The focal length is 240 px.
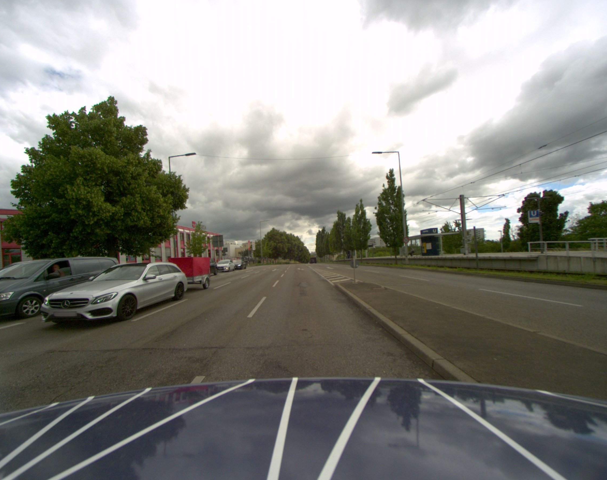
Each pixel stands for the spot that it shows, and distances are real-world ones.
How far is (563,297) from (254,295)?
10569 millimetres

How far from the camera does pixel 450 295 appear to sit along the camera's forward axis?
8831 mm

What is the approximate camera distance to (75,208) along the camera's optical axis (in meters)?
11.8

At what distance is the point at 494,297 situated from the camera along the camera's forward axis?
27.3 feet

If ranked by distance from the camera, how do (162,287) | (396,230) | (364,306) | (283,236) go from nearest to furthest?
(364,306), (162,287), (396,230), (283,236)

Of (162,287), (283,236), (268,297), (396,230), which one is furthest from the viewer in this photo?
(283,236)

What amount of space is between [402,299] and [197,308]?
670 cm

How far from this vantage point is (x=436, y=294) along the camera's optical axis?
9310 mm

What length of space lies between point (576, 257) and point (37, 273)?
27327 mm

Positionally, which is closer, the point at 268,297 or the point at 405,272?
the point at 268,297

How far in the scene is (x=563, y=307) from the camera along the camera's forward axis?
6.72 meters

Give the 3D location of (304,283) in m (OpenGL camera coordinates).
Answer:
(0.04, -2.52, -14.06)

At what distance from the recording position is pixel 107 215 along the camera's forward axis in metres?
11.9

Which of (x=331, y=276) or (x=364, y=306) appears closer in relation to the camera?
(x=364, y=306)

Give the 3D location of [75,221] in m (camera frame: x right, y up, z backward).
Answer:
(-12.43, 0.97, -12.95)

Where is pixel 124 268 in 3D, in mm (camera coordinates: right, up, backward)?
(-5955, -967, -7875)

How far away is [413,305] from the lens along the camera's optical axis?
6.92m

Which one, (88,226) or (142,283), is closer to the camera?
(142,283)

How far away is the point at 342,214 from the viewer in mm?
48345

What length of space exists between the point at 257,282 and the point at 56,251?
10.8 metres

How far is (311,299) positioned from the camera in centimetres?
886

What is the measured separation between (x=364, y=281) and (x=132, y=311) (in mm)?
11287

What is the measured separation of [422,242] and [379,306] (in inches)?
1207
